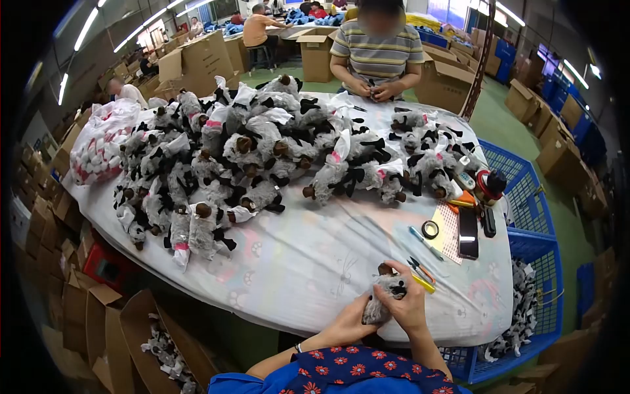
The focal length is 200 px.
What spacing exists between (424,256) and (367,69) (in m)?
0.861

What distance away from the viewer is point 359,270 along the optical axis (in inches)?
18.41

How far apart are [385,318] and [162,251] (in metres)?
0.654

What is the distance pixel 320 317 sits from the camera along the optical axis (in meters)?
0.408

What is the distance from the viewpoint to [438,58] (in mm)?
1731

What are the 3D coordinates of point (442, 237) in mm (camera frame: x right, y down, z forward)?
(362, 100, 504)

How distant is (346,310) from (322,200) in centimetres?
29.2

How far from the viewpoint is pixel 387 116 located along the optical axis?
79.1cm

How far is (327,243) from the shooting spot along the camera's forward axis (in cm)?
51.2

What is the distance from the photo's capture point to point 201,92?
1.178m

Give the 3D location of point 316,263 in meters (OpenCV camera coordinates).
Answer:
(-0.007, 0.149, 0.483)

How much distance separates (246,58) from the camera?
2.792 metres

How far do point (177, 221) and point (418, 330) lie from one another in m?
0.668

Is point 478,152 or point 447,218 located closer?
point 447,218

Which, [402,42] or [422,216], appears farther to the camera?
[402,42]

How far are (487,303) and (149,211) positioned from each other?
1.100 m

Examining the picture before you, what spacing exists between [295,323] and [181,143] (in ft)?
2.197

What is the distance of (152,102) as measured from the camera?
1507mm

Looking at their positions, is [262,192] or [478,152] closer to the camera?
[262,192]

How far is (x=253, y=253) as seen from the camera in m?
0.500

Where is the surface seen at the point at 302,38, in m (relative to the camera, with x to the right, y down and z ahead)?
(-0.213, -2.059, 1.887)
